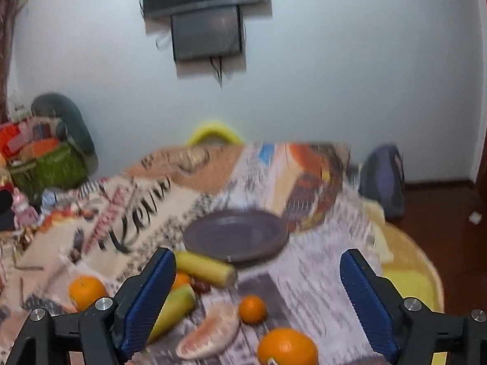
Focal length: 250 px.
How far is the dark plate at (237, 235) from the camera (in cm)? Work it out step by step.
True span ≈ 19.3 cm
Edges: (183, 237), (288, 235)
Span in the image = √((288 - 183)² + (237 - 235)²) = 105 px
Distance = focal length · true span / span in the image = 250 · 19.3 / 105 = 46.0 cm
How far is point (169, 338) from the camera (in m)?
0.272
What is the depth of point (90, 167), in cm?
162.6
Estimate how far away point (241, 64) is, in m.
1.361
